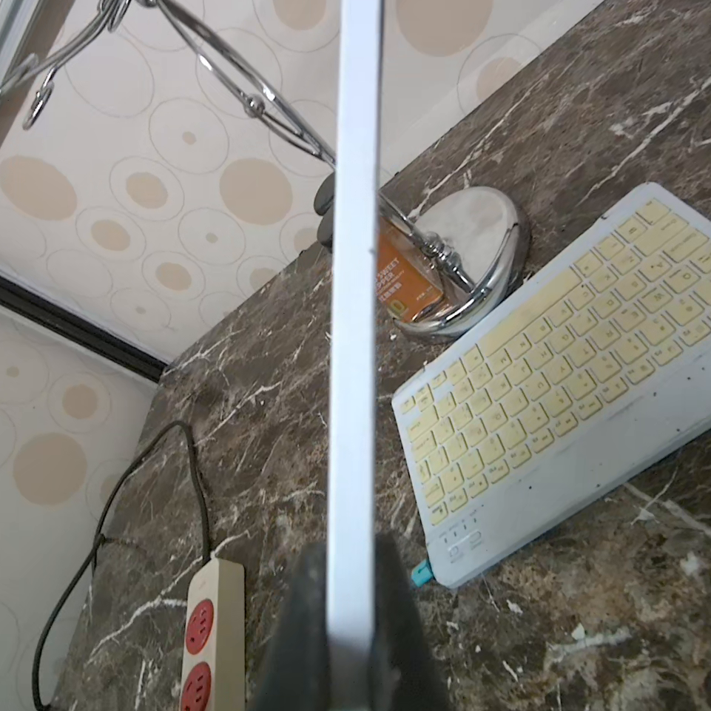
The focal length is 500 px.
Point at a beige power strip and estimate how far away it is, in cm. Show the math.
Pixel: (214, 631)
Endpoints: (183, 643), (244, 647)
Size in the image = sqrt((244 - 183)^2 + (647 - 643)^2) = 61 px
True size: about 5.2 cm
Depth = focal length * true size / size in the image = 500 * 5.2 / 61 = 42.6 cm
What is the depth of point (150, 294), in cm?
85.2
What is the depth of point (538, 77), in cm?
50.6
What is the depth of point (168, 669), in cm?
46.5
